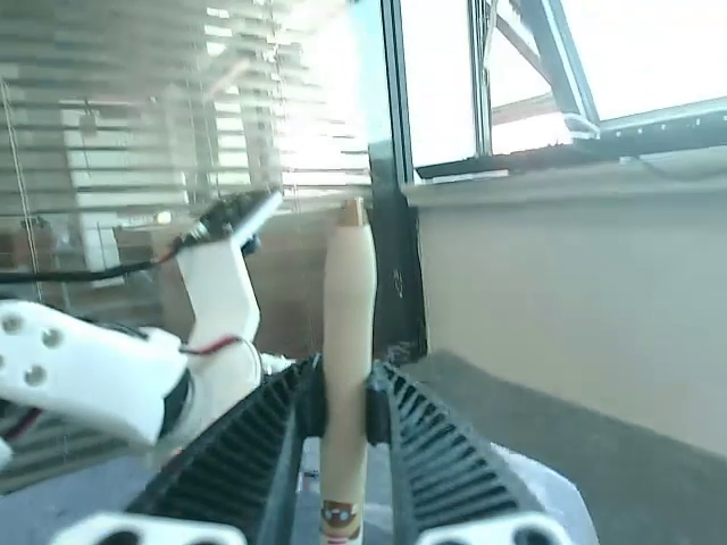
depth order the beige pencil located at <344, 341> vs the point at <260, 516> - farther: the beige pencil located at <344, 341>
the point at <485, 496> distance from lens: 8.4 cm
camera depth of the point at <298, 202>: 79.2 cm
